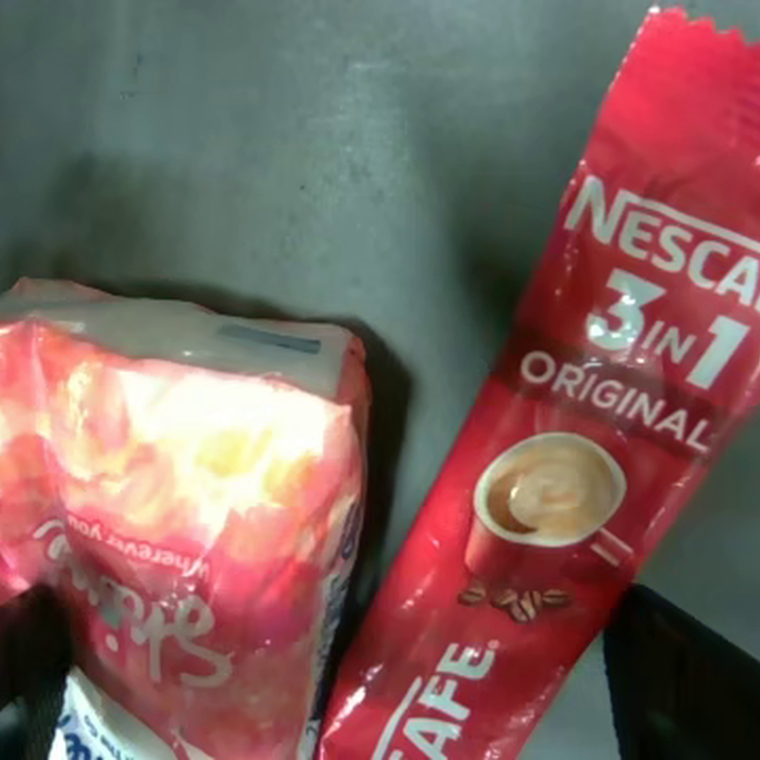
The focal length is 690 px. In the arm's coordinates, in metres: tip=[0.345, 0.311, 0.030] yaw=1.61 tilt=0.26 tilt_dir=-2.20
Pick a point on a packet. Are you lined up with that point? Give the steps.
Packet: at (136, 429)
Going straight down, the gripper lands at: (335, 624)
Error right in the picture: about -0.022 m
Error up in the picture: about 0.031 m
Picture right, in the arm's axes = (cos(yaw), sin(yaw)) = (cos(1.61), sin(1.61)) = (-0.039, 0.999)
Picture up, in the arm's axes = (-sin(yaw), cos(yaw)) = (-0.999, -0.039)
Move = error right * picture right + error up * picture up = -0.022 * (-0.039, 0.999) + 0.031 * (-0.999, -0.039) = (-0.030, -0.023) m
New position = tip + move = (0.345, 0.311) + (-0.030, -0.023) = (0.315, 0.288) m
Length of the move = sqrt((-0.030)^2 + (-0.023)^2) = 0.038 m
Lined up (within 0.02 m)? 0.038 >= 0.02, so no
